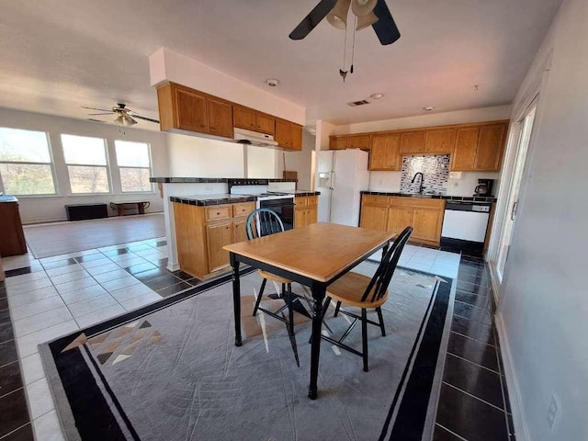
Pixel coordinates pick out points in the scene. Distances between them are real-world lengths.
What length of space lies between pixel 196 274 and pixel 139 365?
1.36 metres

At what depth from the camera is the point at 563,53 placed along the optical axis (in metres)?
1.51

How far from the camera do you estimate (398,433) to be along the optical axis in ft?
3.81

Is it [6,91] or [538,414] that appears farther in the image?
[6,91]

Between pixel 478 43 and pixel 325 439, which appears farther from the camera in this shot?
pixel 478 43

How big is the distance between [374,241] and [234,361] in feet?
4.14

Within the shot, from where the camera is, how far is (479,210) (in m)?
3.87

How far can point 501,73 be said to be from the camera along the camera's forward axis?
2.77m

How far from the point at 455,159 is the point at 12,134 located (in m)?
9.26

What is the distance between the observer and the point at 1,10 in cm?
190

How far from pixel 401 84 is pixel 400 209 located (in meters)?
2.25

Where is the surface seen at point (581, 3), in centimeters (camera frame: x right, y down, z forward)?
(160, -121, 133)

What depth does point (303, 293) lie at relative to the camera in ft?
8.11

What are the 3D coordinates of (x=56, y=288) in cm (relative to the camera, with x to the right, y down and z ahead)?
(-251, 71, 253)

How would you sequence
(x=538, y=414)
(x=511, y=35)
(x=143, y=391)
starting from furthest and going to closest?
(x=511, y=35) > (x=143, y=391) > (x=538, y=414)

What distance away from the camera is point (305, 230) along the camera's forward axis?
2.11 m

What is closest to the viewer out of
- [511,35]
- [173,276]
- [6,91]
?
[511,35]

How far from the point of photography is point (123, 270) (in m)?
3.01

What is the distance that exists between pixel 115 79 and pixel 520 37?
4.70 m

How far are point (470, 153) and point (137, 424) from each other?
5.28 meters

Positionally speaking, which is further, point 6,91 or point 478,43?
point 6,91

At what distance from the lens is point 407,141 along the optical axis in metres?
4.64

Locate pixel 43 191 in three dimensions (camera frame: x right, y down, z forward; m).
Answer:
(-6.08, -0.70, 5.80)
